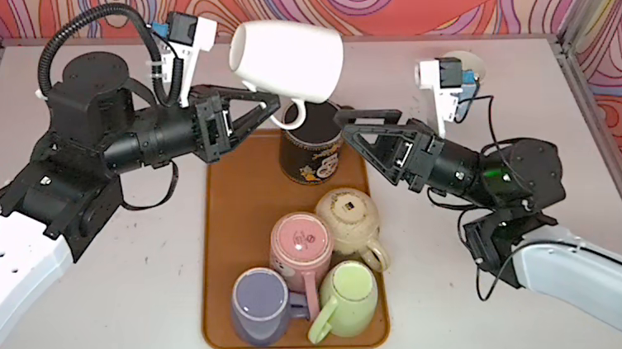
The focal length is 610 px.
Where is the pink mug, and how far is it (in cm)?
(301, 242), 83.1 cm
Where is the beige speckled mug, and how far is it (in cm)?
(352, 216), 88.2 cm
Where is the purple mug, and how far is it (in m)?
(262, 299), 0.812 m
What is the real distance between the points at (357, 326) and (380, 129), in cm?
34.7
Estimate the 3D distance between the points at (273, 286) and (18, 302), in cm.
41.3
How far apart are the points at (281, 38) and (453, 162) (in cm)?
23.6
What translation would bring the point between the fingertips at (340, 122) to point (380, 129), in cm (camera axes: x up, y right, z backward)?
-0.5, 3.5, 4.6
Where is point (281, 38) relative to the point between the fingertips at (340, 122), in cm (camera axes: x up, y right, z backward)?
9.0, -7.0, 5.8
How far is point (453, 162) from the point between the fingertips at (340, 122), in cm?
13.1
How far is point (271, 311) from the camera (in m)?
0.798
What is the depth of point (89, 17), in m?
0.480
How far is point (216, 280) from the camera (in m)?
0.910
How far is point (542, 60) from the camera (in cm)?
122.8
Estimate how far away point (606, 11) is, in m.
1.161
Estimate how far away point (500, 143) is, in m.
0.645
